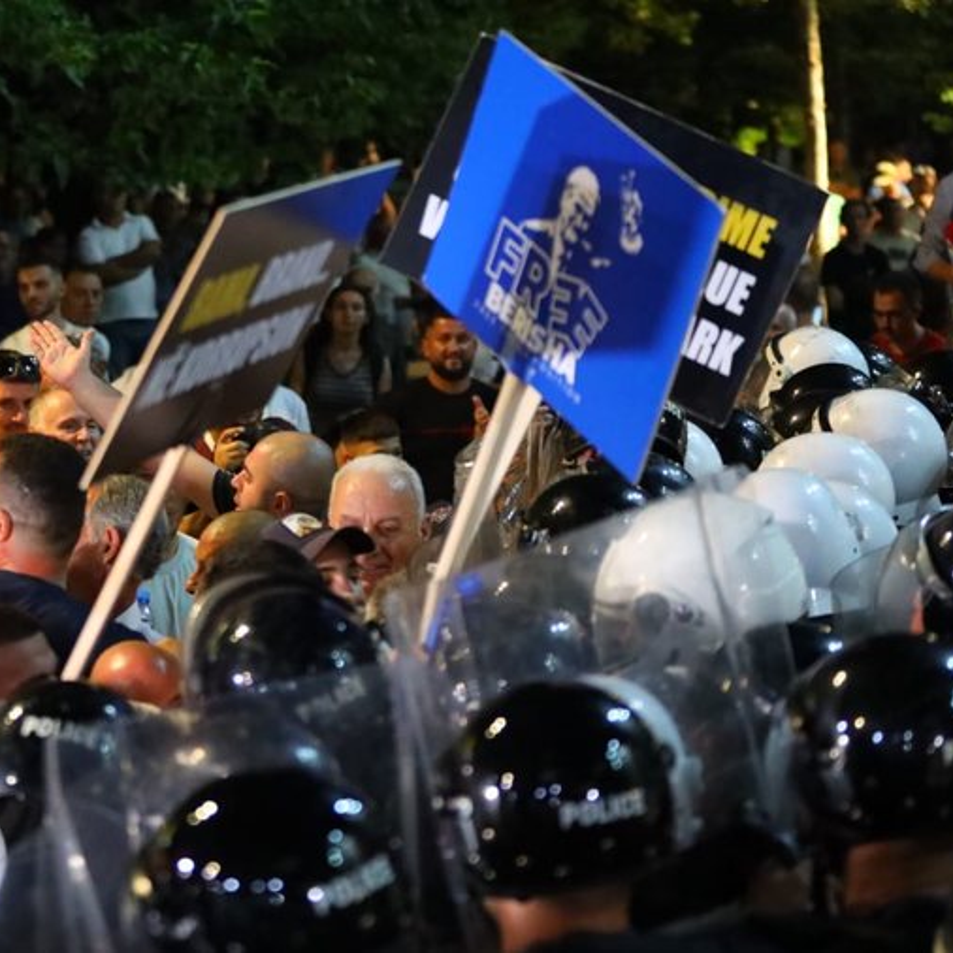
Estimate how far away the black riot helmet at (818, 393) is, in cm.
1053.9
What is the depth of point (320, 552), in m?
8.60
